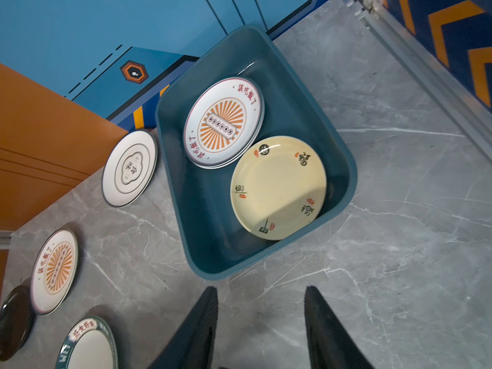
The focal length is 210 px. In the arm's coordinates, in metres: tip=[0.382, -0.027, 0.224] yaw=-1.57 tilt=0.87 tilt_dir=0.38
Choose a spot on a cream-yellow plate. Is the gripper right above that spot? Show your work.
Cream-yellow plate: at (278, 188)
Spot straight below the gripper: (324, 271)
Offset right in the image ~ -0.059 m
Offset up in the image ~ 0.112 m
Image right, in the arm's axes = (cos(yaw), sin(yaw)) = (cos(-1.57), sin(-1.57)) = (0.001, -1.000)
Image up, in the arm's axes = (-sin(yaw), cos(yaw)) = (1.000, 0.001)
Move = offset right * image right + offset up * image up = -0.059 * (0.001, -1.000) + 0.112 * (1.000, 0.001) = (0.112, 0.059) m
Goal = tip + move = (0.382, -0.027) + (0.112, 0.059) = (0.494, 0.032) m
Distance to move = sqrt(0.112**2 + 0.059**2) = 0.127 m
Lined up (within 0.02 m)? 0.127 >= 0.02, so no
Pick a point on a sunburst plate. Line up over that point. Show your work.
Sunburst plate: at (224, 121)
Spot straight below the gripper: (324, 271)
Offset right in the image ~ -0.164 m
Offset up in the image ~ 0.246 m
Image right, in the arm's axes = (cos(yaw), sin(yaw)) = (cos(-1.57), sin(-1.57)) = (0.001, -1.000)
Image up, in the arm's axes = (-sin(yaw), cos(yaw)) = (1.000, 0.001)
Move = offset right * image right + offset up * image up = -0.164 * (0.001, -1.000) + 0.246 * (1.000, 0.001) = (0.246, 0.164) m
Goal = tip + move = (0.382, -0.027) + (0.246, 0.164) = (0.628, 0.137) m
Distance to move = sqrt(0.246**2 + 0.164**2) = 0.296 m
Lined up before the move (within 0.02 m)? 0.296 >= 0.02, so no
